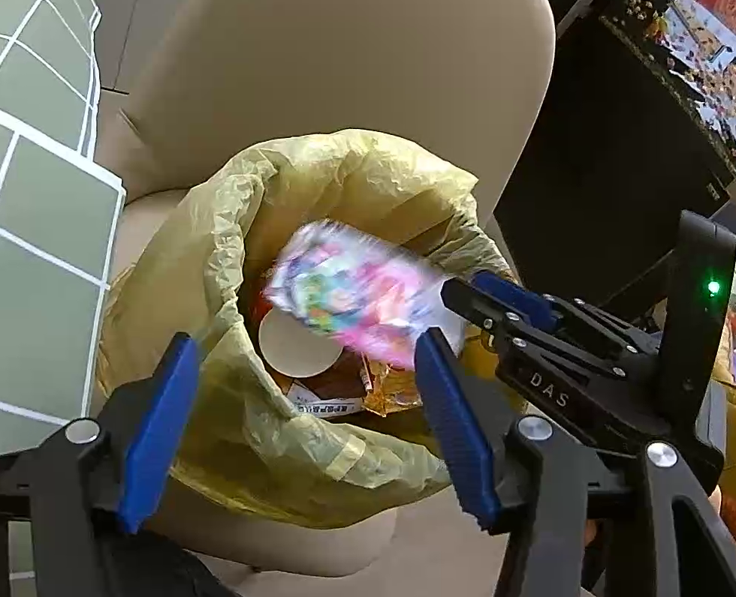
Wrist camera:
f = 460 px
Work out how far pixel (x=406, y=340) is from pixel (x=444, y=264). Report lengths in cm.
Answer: 9.6 cm
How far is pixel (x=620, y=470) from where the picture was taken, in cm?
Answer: 8.0 cm
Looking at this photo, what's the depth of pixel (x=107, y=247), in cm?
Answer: 14.4 cm
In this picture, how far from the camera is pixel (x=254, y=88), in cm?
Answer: 43.2 cm
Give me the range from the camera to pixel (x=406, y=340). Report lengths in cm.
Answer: 26.5 cm
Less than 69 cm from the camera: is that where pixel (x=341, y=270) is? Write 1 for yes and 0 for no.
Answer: 1
